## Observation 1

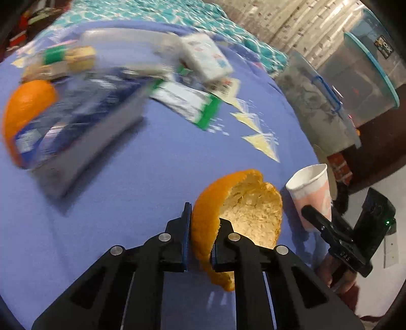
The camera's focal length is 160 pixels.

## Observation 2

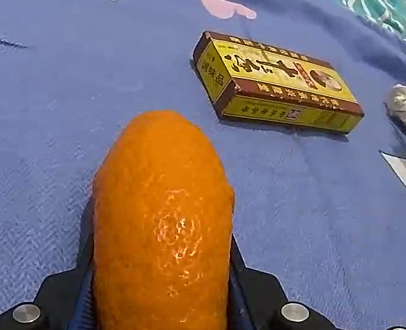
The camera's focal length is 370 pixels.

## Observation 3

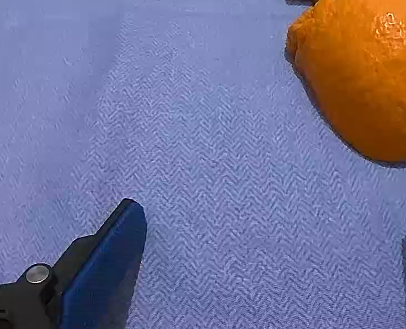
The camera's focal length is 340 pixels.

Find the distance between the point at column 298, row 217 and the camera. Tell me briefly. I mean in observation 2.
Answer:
Close to 19.1 cm.
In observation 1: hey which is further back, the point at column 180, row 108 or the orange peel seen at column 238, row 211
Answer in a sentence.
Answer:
The point at column 180, row 108 is farther.
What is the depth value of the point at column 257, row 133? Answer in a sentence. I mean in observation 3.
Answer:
It's roughly 14.5 cm from the lens.
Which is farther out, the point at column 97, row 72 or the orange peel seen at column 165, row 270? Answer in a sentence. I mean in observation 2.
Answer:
It's the point at column 97, row 72.
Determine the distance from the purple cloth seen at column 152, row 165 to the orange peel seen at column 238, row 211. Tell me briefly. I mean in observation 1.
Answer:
Approximately 8.5 cm.
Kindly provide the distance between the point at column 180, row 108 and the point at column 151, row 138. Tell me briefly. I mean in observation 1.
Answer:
Just about 5.7 cm.
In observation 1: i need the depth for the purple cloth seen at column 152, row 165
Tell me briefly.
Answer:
13.8 cm or so.
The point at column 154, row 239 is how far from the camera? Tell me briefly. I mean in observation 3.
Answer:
Estimated at 12.5 cm.
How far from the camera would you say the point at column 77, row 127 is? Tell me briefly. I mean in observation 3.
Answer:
15.2 cm or so.
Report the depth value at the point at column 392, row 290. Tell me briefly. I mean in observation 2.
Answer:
Somewhere near 19.0 cm.
